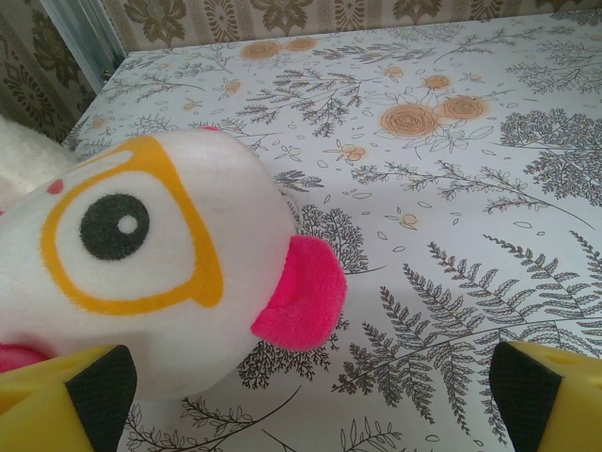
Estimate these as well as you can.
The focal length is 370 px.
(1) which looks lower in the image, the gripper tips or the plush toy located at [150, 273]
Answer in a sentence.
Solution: The gripper tips are lower in the image.
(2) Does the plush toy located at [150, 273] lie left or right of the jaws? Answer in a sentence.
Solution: Compared with the jaws, the plush toy located at [150, 273] is off to the left.
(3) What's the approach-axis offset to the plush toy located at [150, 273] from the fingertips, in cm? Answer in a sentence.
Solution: To be level with the plush toy located at [150, 273], the gripper must still advance 1.9 cm.
